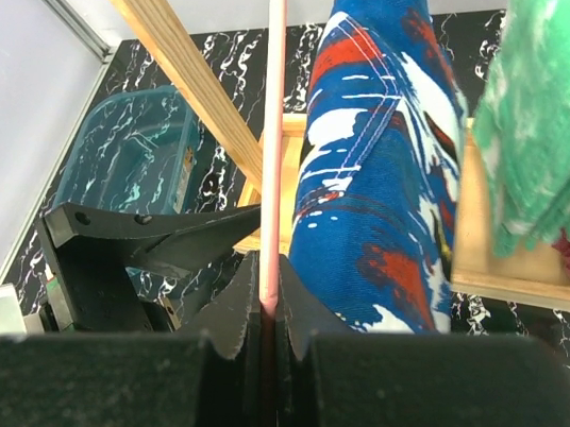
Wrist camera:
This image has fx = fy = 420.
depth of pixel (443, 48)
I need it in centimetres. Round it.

71 centimetres

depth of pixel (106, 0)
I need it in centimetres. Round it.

91 centimetres

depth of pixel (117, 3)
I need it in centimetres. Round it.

35 centimetres

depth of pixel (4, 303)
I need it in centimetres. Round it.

12 centimetres

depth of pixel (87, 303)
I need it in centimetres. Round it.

17 centimetres

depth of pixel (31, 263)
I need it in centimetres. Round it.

80 centimetres

